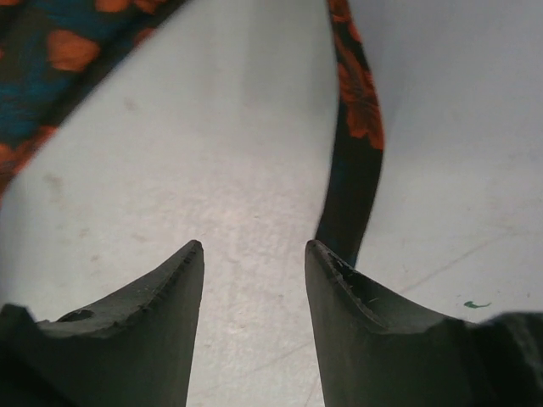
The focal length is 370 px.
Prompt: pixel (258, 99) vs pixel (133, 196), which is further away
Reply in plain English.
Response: Pixel (133, 196) is further away.

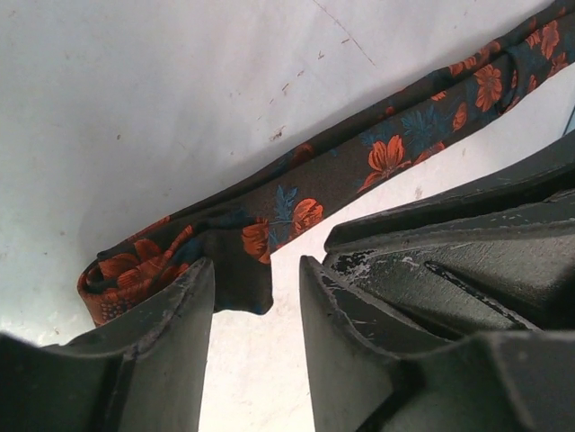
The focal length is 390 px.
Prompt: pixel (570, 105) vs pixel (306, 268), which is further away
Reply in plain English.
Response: Pixel (570, 105) is further away.

